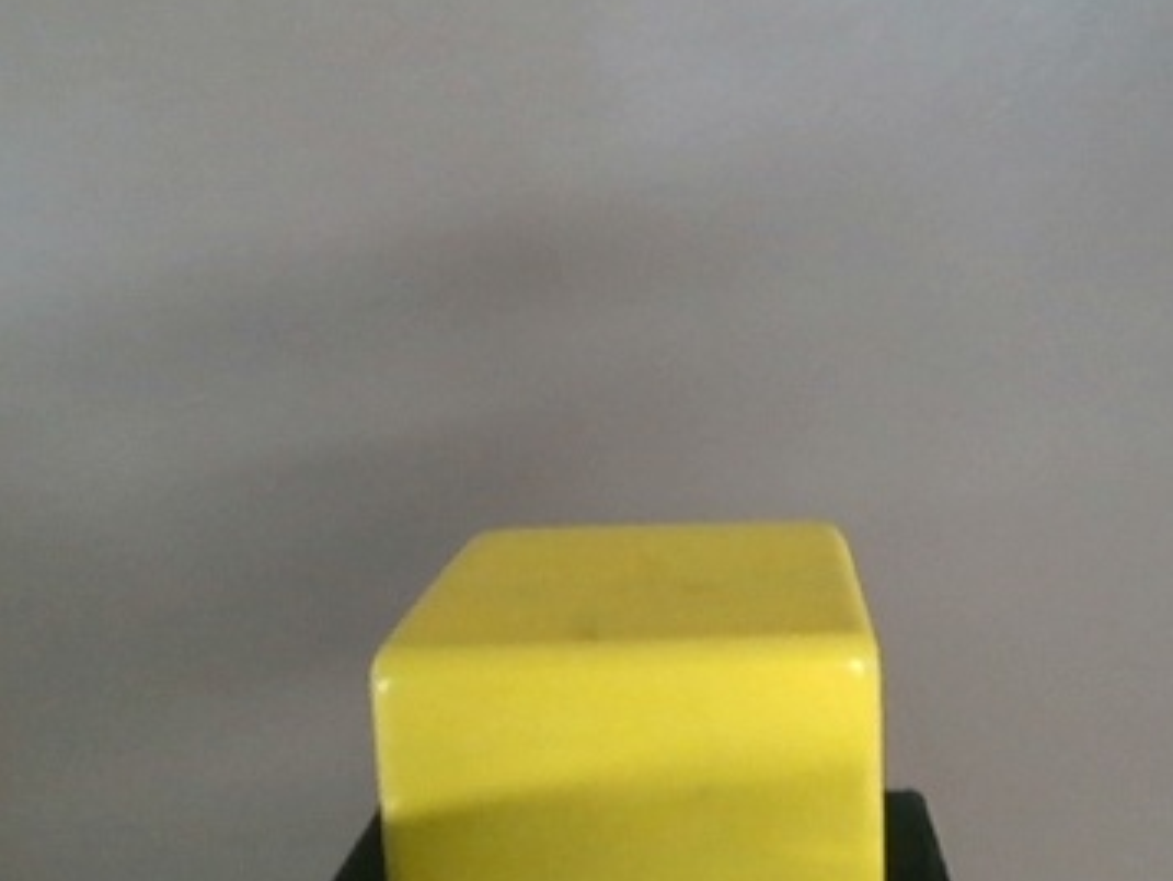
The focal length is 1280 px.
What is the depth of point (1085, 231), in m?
0.396
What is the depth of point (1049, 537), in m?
0.418
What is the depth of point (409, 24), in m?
0.384
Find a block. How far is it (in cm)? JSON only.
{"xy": [632, 718], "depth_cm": 12.3}
